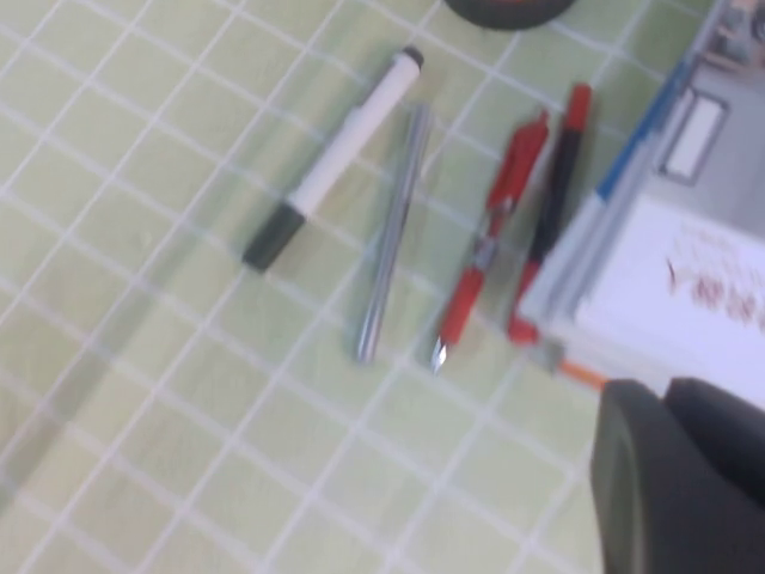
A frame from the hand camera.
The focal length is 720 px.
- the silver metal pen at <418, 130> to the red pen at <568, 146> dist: 7.9 cm
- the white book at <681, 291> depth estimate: 29.3 cm
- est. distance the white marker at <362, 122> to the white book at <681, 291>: 18.3 cm
